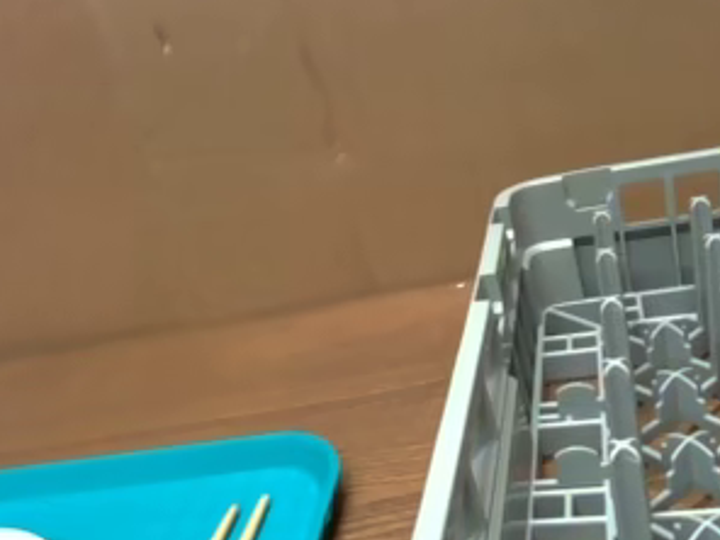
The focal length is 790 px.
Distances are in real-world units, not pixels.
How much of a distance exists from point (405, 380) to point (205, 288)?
23.9 centimetres

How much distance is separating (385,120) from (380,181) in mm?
47

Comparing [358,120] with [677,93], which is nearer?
[677,93]

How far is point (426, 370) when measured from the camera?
0.513 meters

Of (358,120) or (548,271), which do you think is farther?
(358,120)

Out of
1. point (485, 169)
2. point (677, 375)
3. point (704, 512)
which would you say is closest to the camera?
point (704, 512)

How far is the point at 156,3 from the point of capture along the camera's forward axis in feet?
1.938

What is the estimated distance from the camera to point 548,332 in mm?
476

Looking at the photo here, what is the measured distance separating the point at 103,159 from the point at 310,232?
172mm

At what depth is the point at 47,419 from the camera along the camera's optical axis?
604 millimetres

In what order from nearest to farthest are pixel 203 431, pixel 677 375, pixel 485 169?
pixel 677 375, pixel 203 431, pixel 485 169

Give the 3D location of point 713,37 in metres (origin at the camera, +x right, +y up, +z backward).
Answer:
(0.241, 0.158, -0.521)

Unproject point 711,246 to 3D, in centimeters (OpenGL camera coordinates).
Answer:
(18.7, 1.2, -40.4)

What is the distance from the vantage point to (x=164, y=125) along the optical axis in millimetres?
627

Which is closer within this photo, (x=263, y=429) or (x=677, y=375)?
(x=677, y=375)

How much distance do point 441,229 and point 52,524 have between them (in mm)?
334

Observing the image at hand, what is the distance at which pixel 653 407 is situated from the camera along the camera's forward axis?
39.0cm

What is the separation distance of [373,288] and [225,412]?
0.169 m

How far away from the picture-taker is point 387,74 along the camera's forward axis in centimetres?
57.6

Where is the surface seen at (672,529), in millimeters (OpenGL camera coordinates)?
(128, -106, -307)

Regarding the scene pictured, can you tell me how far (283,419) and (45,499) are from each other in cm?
14.9

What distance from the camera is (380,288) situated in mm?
646

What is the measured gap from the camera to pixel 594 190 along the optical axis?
465mm
